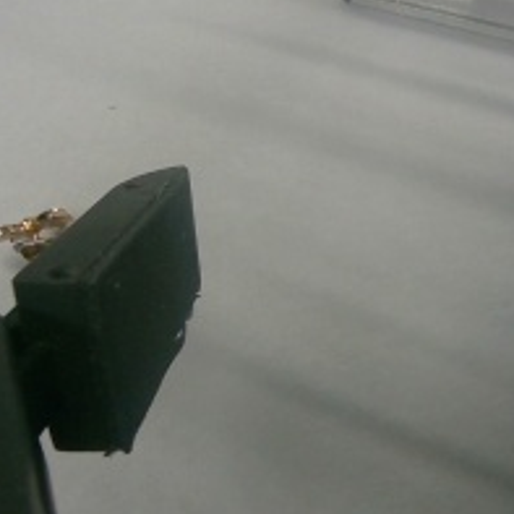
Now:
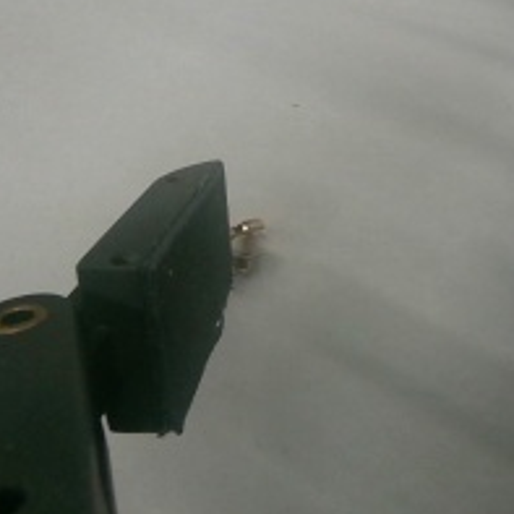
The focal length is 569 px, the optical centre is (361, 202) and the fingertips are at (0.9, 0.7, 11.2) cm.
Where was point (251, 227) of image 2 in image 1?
[54, 216]
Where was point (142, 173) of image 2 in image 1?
out of view
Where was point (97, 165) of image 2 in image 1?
out of view
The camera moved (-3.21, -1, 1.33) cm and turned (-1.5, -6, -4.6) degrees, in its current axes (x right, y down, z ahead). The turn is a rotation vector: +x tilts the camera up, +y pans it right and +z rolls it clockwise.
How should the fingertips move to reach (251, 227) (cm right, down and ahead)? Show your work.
Match in image 1: (54, 216)
Lens distortion: small
Without the rotation = (54, 216) rotated by (1.5, 6, 4.6) degrees = (127, 180)
Parallax in x = 127 - 251 = -124 px
Pixels from centre = 127 - 361 = -234 px
Depth = (focal length * move right - pixels from centre * move ahead) / parallax = (569 * (-3.21) - (-234) * 1.33) / (-124) = (-1826.49 - (-311.22)) / (-124) = -1515.27 / (-124) = 12.2 cm
Right of the camera = (x - centre x) * depth / focal length = (251 - 361) * 12.2 / 569 = -2.4 cm
Down from the camera = (y - centre y) * depth / focal length = (227 - 202) * 12.2 / 569 = 0.5 cm
Offset = (right, down, depth) - fingertips = (-2.4, 0.5, 12.2) - (0.9, 0.7, 11.2) = (-3.3, -0.2, 1.0) cm
Between the fingers? maybe
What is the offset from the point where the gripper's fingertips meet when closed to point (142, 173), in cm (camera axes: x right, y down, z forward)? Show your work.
Match in image 1: out of view, so can't triangulate
Estimated depth ≈ 14.2 cm
Right of the camera = (x - centre x) * depth / focal length = (142 - 361) * 14.2 / 569 = -5.5 cm
Down from the camera = (y - centre y) * depth / focal length = (173 - 202) * 14.2 / 569 = -0.7 cm
Offset = (right, down, depth) - fingertips = (-5.5, -0.7, 14.2) - (0.9, 0.7, 11.2) = (-6.4, -1.4, 3.0) cm
Between the fingers? no
